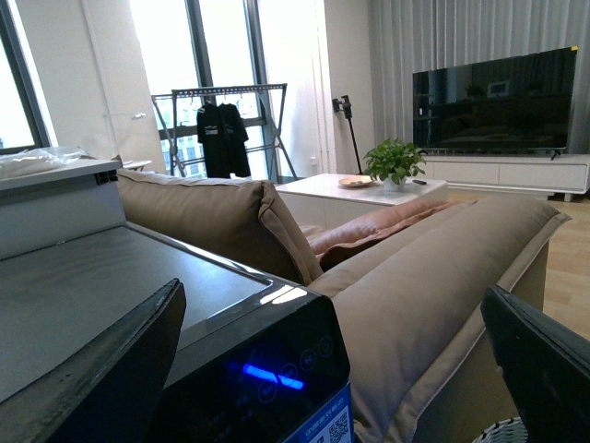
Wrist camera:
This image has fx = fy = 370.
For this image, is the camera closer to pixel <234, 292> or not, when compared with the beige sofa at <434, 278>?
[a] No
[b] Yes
b
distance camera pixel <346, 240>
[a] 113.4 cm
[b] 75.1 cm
a
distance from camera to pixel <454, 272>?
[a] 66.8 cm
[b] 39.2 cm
a
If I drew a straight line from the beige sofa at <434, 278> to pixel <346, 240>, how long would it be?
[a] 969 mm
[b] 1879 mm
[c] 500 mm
c
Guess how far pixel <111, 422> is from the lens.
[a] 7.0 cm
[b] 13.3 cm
a
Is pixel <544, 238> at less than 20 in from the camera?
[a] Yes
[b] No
b
